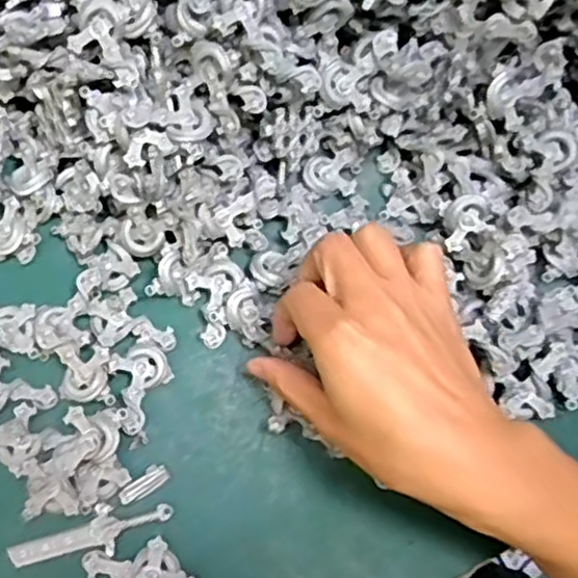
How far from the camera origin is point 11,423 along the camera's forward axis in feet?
1.05

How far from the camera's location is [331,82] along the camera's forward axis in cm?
39.4

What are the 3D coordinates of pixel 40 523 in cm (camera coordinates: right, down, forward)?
(-11.7, 11.1, 31.3)

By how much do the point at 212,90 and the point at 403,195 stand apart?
0.391ft

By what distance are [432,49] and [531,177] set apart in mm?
85

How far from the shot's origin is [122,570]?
1.020 feet

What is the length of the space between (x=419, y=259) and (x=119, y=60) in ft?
0.57

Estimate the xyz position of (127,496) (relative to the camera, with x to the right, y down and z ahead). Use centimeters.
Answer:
(-7.8, 10.0, 32.6)

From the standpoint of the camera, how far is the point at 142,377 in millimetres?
346

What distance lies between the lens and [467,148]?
1.390 ft

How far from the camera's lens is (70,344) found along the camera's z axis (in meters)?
0.34

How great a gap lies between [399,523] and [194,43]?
10.06 inches

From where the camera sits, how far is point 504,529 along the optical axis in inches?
11.71

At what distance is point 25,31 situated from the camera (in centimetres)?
34.4

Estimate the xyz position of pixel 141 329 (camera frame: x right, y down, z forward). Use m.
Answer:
(-0.076, 0.021, 0.357)

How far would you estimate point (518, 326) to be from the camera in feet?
1.30
